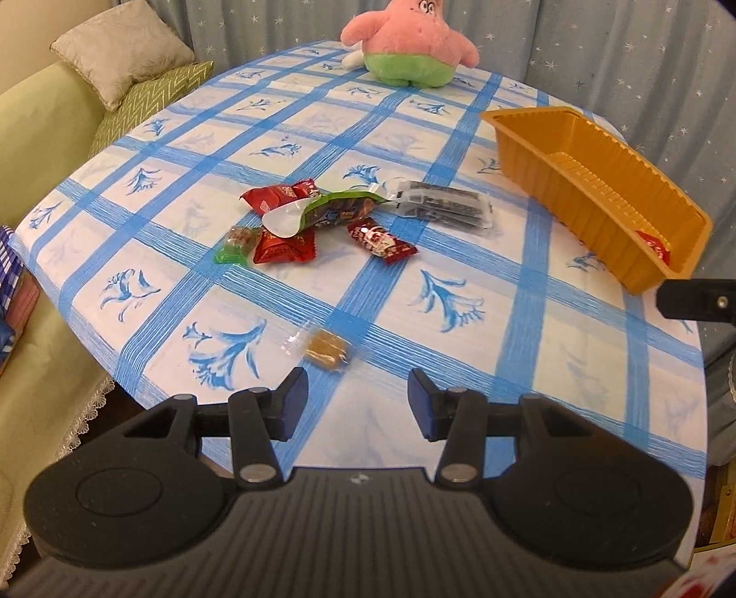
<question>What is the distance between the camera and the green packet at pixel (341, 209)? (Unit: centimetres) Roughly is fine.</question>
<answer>Roughly 26 centimetres from the viewpoint.</answer>
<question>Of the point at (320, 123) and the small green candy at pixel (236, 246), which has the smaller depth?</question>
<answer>Going with the small green candy at pixel (236, 246).</answer>
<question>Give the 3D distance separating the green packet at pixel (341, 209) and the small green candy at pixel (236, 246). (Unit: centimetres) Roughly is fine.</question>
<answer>Roughly 9 centimetres in a straight line.</answer>
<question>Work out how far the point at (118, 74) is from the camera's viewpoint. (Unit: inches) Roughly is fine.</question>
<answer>Estimated at 28 inches.</answer>
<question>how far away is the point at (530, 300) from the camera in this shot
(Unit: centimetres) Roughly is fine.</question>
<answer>Roughly 25 centimetres from the viewpoint.</answer>
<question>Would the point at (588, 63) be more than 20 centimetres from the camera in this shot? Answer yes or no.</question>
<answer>yes</answer>
